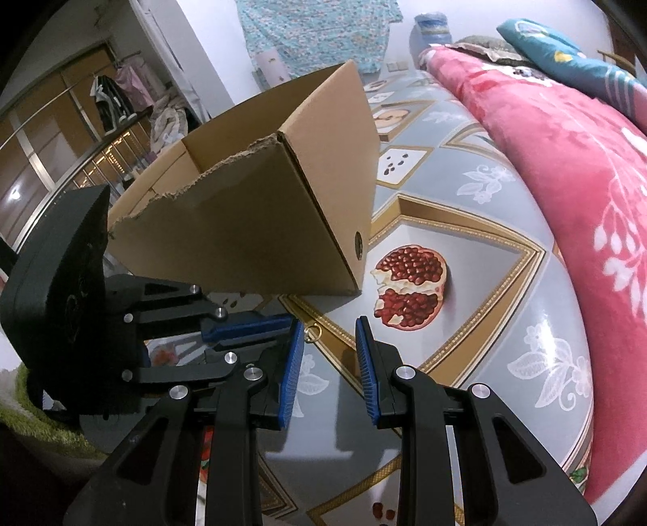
1. For this photo, is the surface at (342, 74) or the surface at (324, 179) closer to the camera?
The surface at (324, 179)
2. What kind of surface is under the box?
A table with a patterned covering
3. Work out how far the open box at (263, 218) is from the camera's viewpoint.
11.7 cm
4. Looking at this photo, what's the depth of the printed pomegranate at (411, 289)?
14.7 cm
5. Give me the depth of the surface at (187, 287).
14.8 cm
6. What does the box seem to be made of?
Brown cardboard
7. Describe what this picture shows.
A black gripper with blue-lined jaws reaches over a table with a fruit-and-flower pattern, where an open cardboard box sits beside a bed with pink bedding.
